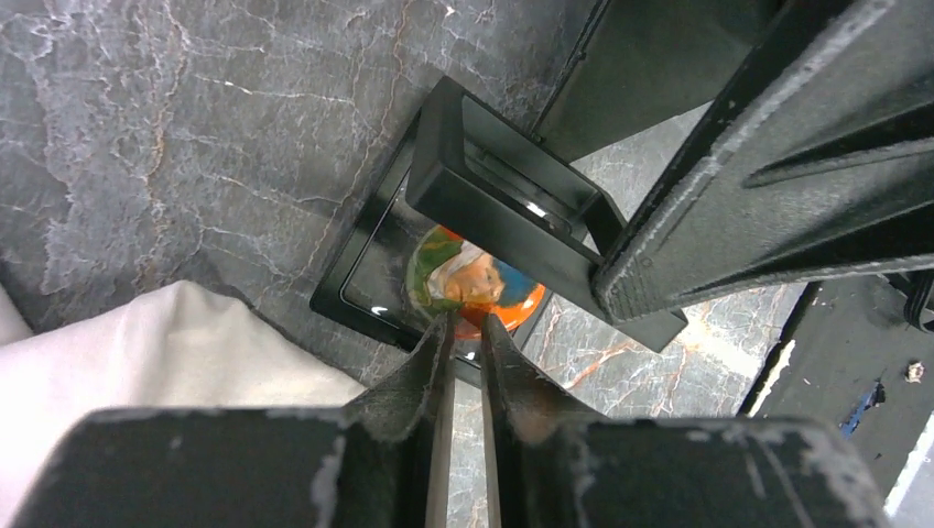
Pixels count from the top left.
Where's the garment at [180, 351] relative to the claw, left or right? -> Easy: left.
